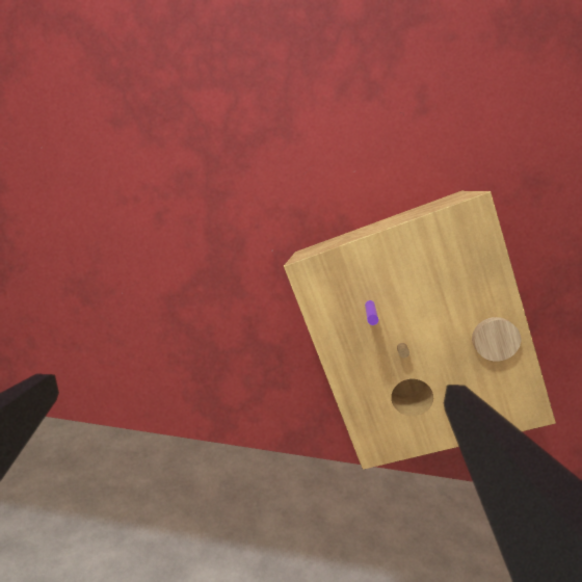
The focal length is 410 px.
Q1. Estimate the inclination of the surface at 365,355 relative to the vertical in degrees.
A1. 90°

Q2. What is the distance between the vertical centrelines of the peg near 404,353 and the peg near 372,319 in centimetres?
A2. 4 centimetres

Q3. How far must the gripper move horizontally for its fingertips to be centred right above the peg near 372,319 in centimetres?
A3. 5 centimetres

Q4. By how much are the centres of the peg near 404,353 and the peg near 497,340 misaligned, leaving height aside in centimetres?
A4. 6 centimetres

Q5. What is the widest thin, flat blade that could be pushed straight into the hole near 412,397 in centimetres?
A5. 3 centimetres

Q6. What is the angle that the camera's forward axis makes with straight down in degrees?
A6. 16°

